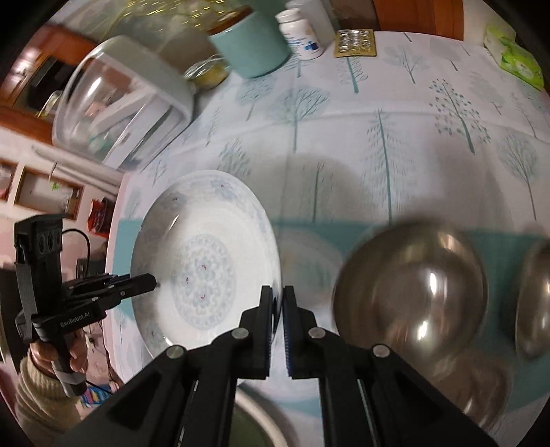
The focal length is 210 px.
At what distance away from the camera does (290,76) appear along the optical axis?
0.28 meters

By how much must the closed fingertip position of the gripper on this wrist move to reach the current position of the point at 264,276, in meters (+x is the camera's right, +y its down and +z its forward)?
(-0.009, -0.011, 0.005)

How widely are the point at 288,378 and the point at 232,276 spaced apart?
148 millimetres

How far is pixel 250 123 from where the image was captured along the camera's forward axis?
0.951 feet

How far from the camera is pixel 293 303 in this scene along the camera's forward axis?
0.330 ft

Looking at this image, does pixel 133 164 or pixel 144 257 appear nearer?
pixel 144 257

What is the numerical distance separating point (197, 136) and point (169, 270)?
0.914 ft

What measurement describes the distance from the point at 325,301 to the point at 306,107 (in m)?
0.25

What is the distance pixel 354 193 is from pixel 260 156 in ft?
0.45

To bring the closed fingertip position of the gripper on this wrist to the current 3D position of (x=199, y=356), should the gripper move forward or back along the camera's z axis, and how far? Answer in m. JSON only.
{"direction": "back", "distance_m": 0.062}

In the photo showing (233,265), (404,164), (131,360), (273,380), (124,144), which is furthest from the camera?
(131,360)

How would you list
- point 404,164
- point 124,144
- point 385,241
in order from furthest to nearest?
point 124,144
point 404,164
point 385,241

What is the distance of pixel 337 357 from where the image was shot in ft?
0.20

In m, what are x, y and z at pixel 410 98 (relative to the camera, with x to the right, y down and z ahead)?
(0.172, -0.177, 0.185)

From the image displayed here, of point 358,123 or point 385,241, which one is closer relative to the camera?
point 385,241

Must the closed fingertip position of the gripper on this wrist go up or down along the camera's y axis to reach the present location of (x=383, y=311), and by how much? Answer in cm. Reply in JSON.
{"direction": "down", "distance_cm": 2.4}

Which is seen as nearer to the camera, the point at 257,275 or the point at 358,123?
the point at 257,275

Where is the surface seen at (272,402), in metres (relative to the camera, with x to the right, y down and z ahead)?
(-0.005, 0.206, 0.202)

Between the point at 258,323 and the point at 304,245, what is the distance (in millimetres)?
143

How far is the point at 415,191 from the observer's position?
0.18 metres

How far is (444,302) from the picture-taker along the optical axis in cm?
11.6

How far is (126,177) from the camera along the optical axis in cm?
49.6

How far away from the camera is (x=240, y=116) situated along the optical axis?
0.30m

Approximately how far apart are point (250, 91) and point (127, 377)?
0.74 meters

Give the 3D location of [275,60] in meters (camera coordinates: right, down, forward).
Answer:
(-0.001, -0.314, 0.277)

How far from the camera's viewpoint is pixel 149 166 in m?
0.42

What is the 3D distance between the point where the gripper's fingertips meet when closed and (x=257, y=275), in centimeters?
2.0
